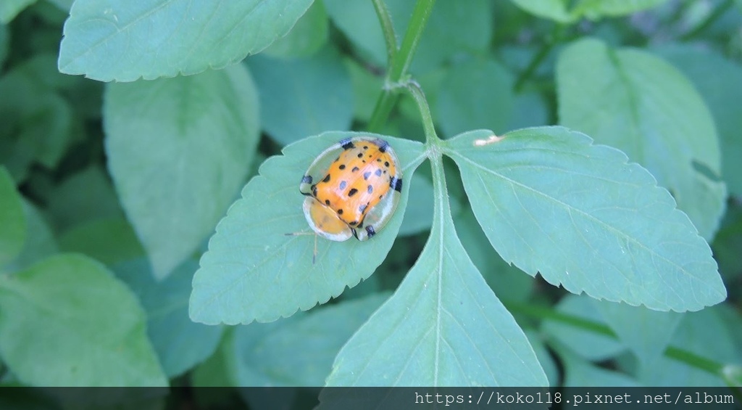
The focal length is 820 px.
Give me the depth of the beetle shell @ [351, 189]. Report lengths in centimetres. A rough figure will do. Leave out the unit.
10
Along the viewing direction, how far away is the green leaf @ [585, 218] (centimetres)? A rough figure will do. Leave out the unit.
9
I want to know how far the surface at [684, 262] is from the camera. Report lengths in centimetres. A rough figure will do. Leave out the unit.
8
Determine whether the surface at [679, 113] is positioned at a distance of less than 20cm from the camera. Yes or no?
yes
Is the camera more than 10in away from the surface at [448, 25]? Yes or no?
no
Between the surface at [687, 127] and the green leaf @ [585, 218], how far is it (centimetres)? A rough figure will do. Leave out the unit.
4
